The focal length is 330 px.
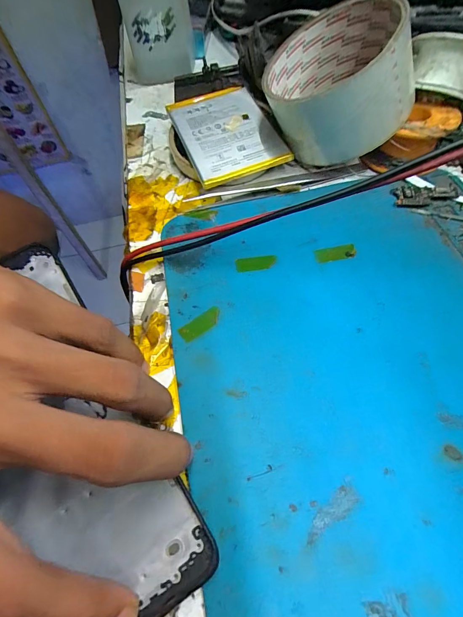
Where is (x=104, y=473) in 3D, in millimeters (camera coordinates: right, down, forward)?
(-33, 43, 86)

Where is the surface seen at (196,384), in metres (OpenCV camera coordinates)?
(-0.016, 0.035, 0.152)

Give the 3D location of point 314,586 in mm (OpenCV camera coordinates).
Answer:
(29, 96, 113)

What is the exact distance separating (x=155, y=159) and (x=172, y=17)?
125 mm

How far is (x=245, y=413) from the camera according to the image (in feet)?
0.480

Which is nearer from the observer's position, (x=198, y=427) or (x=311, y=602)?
(x=311, y=602)

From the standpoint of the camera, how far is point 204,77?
0.963 feet

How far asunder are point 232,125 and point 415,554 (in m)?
0.252

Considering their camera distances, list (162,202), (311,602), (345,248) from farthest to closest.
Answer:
(162,202), (345,248), (311,602)

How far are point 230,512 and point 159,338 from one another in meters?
0.084

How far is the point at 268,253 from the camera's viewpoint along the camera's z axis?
192 millimetres

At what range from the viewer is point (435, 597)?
10.9 centimetres

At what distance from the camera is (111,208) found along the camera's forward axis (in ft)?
5.180

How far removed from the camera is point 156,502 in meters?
0.120

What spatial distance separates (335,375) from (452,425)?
50 millimetres

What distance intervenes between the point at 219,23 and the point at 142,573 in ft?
1.560

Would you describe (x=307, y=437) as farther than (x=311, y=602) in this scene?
Yes

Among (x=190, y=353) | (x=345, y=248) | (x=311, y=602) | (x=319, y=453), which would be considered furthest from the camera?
(x=345, y=248)

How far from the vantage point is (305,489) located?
0.420ft

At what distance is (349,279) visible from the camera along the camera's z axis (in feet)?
0.590

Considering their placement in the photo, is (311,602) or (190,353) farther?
(190,353)

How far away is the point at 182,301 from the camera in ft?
0.582
